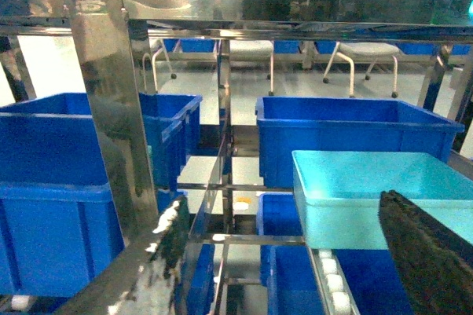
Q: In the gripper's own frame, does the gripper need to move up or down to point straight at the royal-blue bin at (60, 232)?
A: down
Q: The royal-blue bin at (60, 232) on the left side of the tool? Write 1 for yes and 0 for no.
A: 1
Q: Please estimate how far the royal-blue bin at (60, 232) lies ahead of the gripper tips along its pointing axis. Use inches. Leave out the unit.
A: 7.8
